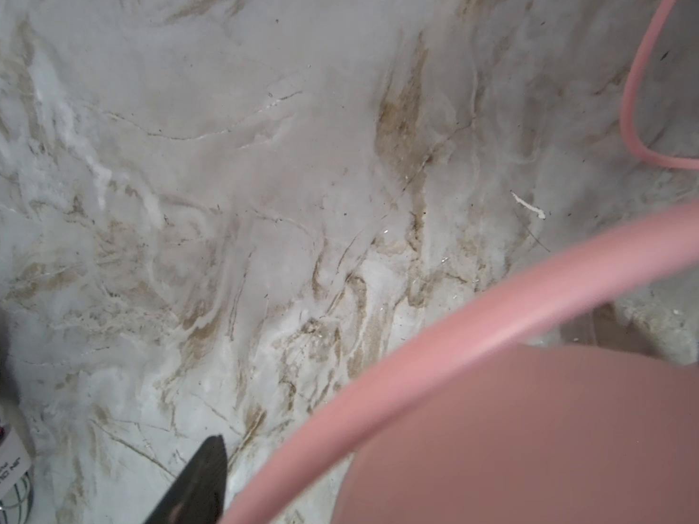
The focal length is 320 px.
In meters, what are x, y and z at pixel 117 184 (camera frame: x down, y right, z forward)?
(-0.047, -0.152, 0.192)

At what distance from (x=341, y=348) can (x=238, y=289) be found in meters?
0.070

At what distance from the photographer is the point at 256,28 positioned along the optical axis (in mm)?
176

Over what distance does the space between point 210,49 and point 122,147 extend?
0.080 meters

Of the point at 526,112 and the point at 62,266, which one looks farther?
the point at 62,266

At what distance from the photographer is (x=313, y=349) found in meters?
0.185

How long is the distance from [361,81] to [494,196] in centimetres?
8.7

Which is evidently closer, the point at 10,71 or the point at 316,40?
the point at 316,40

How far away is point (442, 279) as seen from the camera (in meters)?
0.175

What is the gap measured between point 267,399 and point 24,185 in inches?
8.83

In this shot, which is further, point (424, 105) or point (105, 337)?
point (105, 337)

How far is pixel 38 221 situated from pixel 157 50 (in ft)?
0.467

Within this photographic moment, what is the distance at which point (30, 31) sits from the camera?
0.629 ft

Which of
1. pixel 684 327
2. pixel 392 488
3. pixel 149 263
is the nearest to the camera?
pixel 392 488

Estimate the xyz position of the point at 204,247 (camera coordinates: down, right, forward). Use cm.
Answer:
(-0.8, -9.1, 18.9)

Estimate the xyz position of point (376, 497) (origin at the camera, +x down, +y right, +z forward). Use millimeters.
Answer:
(49, 6, 71)

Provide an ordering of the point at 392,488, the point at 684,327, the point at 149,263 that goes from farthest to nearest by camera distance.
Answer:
the point at 149,263 > the point at 684,327 > the point at 392,488

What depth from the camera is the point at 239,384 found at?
0.193 metres

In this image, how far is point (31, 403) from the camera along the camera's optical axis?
215 mm

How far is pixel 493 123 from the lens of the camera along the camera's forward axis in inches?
6.56

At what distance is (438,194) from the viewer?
172 mm

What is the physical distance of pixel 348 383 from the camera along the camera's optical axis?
0.184 metres

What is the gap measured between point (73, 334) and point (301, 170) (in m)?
0.200
